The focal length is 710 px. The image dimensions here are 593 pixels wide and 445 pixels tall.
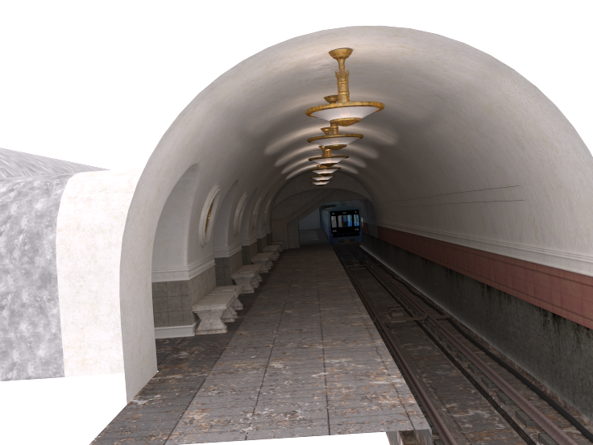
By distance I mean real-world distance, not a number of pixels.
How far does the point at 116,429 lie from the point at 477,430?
5.11m

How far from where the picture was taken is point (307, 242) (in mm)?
45228

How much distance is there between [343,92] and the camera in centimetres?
899

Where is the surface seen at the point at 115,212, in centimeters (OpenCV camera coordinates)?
(-249, -14, 981)

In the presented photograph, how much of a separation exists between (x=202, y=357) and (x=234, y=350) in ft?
1.92

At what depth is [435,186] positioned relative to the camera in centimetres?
1777

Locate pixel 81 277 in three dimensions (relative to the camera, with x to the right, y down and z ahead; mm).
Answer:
(-2907, 747, 9653)

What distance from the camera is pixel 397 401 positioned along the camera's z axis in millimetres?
7339

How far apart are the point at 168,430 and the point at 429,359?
845 centimetres

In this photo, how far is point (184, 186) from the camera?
11.8 metres

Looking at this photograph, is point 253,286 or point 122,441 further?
point 253,286

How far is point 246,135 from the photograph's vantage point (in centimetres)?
1298

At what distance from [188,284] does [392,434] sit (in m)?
5.03

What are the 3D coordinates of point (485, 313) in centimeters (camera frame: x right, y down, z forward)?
(396, 190, 1499)

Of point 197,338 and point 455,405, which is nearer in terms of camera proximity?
point 455,405

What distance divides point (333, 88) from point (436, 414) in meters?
5.46

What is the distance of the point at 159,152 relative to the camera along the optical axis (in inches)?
324

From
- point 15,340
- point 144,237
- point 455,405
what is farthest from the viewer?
point 455,405

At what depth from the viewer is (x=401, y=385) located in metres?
7.98

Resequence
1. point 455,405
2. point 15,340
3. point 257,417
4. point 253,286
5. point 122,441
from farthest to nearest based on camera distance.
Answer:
point 253,286 > point 455,405 > point 15,340 > point 257,417 > point 122,441

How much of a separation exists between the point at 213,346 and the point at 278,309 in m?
3.76

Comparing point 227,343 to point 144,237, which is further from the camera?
point 227,343

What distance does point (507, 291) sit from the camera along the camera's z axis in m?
12.8
